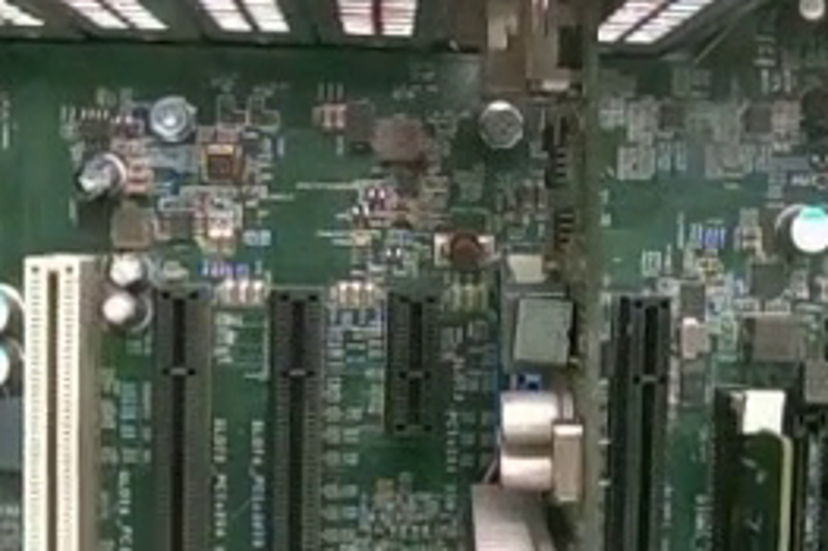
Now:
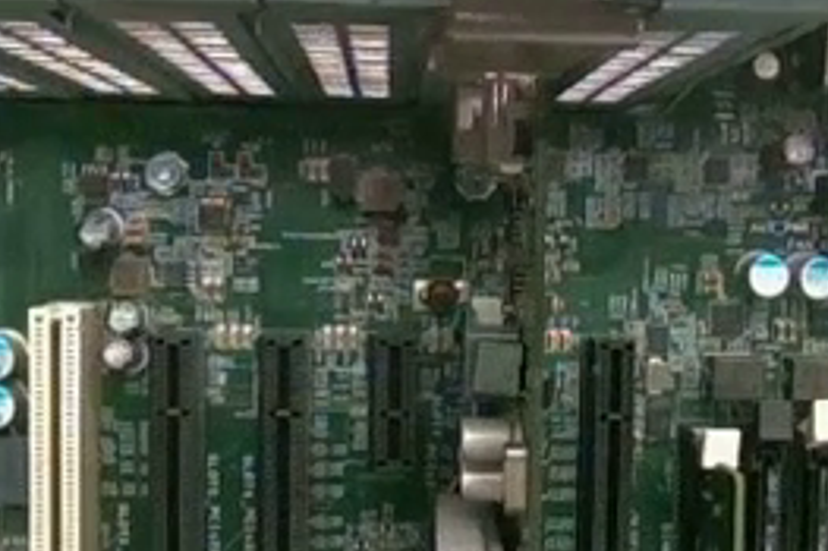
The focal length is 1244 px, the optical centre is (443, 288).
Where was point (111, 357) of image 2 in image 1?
[112, 312]
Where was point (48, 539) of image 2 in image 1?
[44, 506]
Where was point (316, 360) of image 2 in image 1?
[330, 319]
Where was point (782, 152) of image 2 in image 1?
out of view
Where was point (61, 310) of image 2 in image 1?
[59, 260]
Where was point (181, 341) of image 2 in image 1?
[187, 295]
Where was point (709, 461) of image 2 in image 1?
[751, 426]
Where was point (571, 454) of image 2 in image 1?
[601, 420]
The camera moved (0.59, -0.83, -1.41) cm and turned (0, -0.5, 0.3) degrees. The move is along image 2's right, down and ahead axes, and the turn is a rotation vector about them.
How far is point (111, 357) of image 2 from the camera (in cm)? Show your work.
Same point in image 1: (112, 312)
Lens distortion: small
Without the rotation = (112, 312) rotated by (0, 0.5, -0.3) degrees = (124, 314)
Shift in y = 314 - 357 = -43 px
Pixels from centre = 314 - 288 = 26 px
Depth = (focal length × move down - pixels from centre × move ahead) / shift = (1244 × (-0.83) - 26 × (-1.41)) / (-43) = (-1032.52 - (-36.66)) / (-43) = -995.86 / (-43) = 23.2 cm
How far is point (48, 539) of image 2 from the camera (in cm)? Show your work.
Same point in image 1: (44, 506)
Lens distortion: small
Without the rotation = (44, 506) rotated by (0, 0.5, -0.3) degrees = (57, 507)
Shift in y = 507 - 539 = -32 px
Pixels from centre = 507 - 288 = 219 px
Depth = (focal length × move down - pixels from centre × move ahead) / shift = (1244 × (-0.83) - 219 × (-1.41)) / (-32) = (-1032.52 - (-308.79)) / (-32) = -723.73 / (-32) = 22.6 cm
